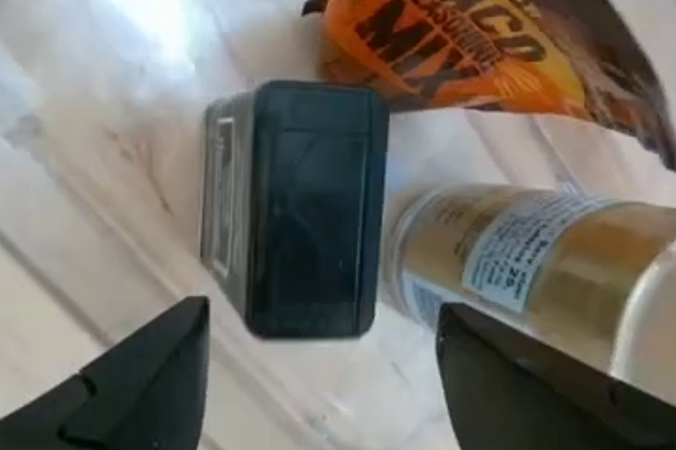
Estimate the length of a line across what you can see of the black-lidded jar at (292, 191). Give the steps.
Actual span: about 5.7 cm
Edges: (284, 340), (299, 80)
Apparent span = sqrt((299 - 284)^2 + (340 - 80)^2) = 260 px
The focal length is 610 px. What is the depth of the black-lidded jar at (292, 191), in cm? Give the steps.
Depth = focal length * actual span / apparent span = 610 * 5.7 / 260 = 13.4 cm
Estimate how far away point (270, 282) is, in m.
0.133
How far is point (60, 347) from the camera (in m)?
0.210
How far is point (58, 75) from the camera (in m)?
0.198
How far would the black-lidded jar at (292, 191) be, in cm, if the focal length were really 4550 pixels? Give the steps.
Depth = focal length * actual span / apparent span = 4550 * 5.7 / 260 = 99.8 cm
